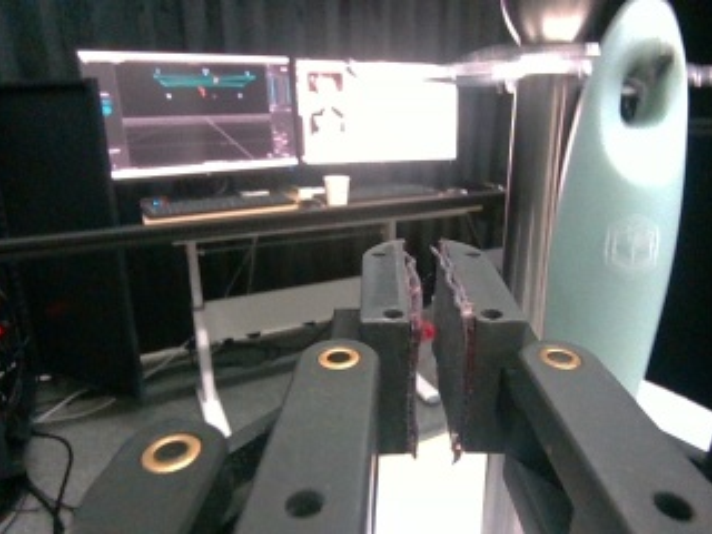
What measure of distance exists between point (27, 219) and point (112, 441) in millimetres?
792

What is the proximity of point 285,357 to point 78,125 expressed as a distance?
3.901ft

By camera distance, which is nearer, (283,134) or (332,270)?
(283,134)

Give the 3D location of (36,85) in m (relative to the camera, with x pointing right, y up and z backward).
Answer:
(-0.911, 0.518, -1.410)

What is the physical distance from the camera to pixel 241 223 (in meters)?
1.096

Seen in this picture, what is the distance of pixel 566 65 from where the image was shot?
0.127m

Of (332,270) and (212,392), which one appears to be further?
(332,270)

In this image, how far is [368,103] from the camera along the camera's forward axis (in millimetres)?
1691

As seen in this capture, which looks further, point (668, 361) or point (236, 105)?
point (236, 105)

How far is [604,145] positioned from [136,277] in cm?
208.1

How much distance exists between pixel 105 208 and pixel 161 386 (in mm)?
808

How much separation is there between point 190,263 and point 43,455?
0.765 metres

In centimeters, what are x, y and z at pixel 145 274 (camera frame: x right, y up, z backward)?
(-84.1, -3.2, -197.2)

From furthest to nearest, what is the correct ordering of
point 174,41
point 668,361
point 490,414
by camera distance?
point 174,41
point 668,361
point 490,414

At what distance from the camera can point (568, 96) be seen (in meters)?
0.138

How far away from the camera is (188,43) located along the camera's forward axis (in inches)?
70.17

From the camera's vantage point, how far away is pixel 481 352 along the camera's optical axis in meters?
0.080

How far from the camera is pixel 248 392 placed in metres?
1.877

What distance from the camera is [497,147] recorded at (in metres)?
2.490

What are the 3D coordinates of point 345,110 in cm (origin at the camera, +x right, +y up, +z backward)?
(-3.3, 53.9, -166.6)

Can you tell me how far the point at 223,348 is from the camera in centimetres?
221.0

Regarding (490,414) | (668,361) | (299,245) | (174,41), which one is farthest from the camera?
(299,245)
